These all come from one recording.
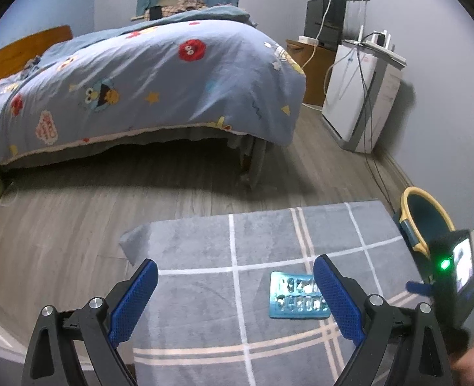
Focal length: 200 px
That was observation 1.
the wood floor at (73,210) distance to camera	58.3 cm
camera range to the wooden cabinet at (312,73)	125.2 cm
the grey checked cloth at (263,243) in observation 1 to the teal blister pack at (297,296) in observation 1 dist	10.1 cm
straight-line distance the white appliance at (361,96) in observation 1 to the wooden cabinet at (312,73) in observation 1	63.3 cm
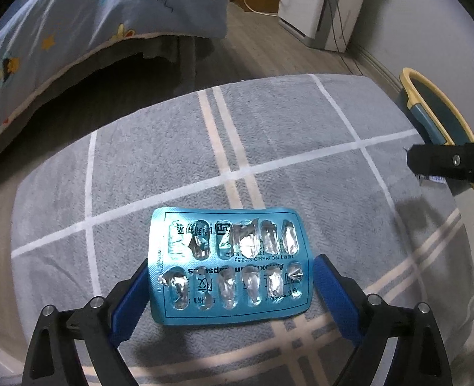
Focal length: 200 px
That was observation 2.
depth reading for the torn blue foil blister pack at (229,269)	10.3 cm
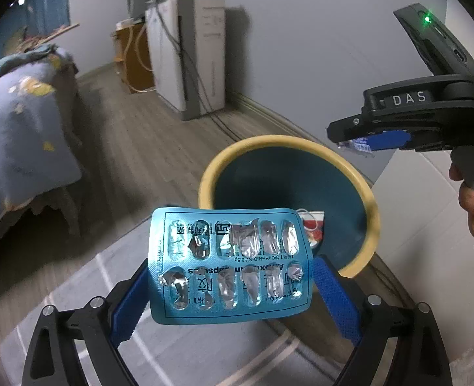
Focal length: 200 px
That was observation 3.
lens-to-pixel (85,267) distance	20.8 cm
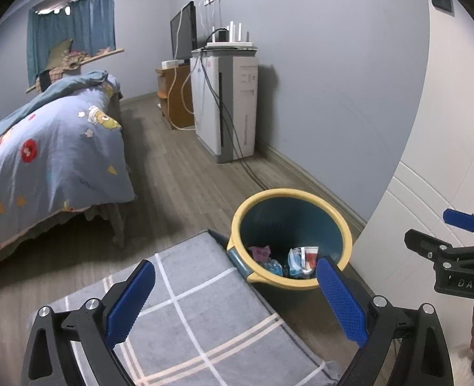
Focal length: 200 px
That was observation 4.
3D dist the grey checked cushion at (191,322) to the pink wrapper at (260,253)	28.8 cm
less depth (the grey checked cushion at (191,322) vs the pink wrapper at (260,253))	The grey checked cushion
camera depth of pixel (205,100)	96.5 cm
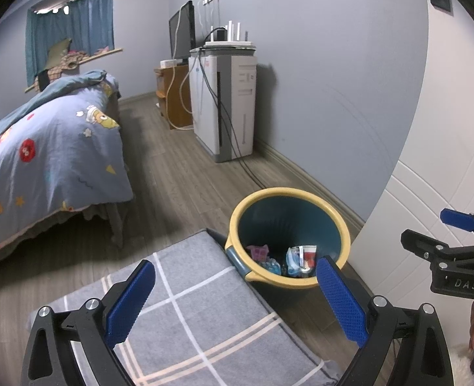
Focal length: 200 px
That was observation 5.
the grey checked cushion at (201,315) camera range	29.1 cm
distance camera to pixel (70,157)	43.8 cm
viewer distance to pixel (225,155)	107.7 cm
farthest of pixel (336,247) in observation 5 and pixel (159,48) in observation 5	Pixel (159,48) in observation 5
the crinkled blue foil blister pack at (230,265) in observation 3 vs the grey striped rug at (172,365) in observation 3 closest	The crinkled blue foil blister pack
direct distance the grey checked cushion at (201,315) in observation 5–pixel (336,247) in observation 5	31.9 cm
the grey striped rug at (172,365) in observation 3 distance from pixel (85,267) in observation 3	17.4 cm
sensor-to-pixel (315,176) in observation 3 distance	35.8 cm
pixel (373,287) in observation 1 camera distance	26.1 cm
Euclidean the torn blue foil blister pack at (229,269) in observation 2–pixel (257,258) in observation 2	1.7 cm
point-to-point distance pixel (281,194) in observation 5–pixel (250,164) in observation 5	61.0 cm
